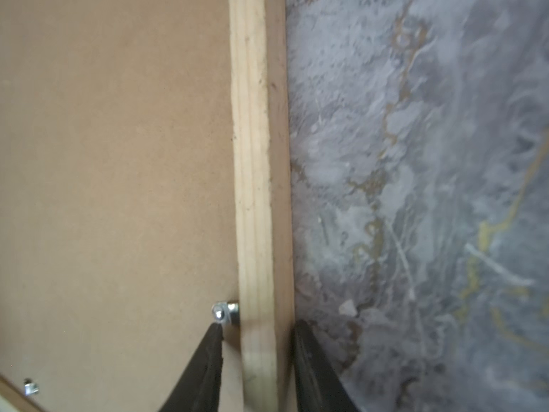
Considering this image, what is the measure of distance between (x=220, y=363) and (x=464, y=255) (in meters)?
0.087

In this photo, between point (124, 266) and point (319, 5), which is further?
point (124, 266)

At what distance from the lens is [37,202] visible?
0.493ft

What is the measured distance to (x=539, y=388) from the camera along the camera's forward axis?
73 millimetres

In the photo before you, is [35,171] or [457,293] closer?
[457,293]

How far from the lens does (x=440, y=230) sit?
7.9 cm

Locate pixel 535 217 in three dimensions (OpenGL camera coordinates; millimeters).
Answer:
(70, -3, -71)

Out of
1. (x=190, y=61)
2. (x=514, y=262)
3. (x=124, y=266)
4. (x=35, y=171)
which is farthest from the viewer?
(x=35, y=171)

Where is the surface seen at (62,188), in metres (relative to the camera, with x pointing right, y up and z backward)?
(-0.130, 0.010, -0.137)

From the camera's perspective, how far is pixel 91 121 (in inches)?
4.82

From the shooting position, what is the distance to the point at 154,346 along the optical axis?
0.119 m

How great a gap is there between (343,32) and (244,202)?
68 millimetres

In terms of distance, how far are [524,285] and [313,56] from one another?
0.094 meters

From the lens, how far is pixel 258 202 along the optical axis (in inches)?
3.12

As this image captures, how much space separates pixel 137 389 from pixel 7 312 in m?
0.163

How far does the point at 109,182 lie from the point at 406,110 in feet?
0.453

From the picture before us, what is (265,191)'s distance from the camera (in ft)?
0.258

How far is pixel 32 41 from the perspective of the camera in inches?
5.44

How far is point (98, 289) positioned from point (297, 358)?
4.62 inches

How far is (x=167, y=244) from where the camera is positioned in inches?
4.32

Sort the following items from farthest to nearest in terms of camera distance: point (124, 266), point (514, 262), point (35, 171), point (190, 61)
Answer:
point (35, 171)
point (124, 266)
point (190, 61)
point (514, 262)

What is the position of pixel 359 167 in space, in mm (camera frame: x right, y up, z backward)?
(30, 13, -87)

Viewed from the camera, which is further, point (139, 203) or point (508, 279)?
point (139, 203)
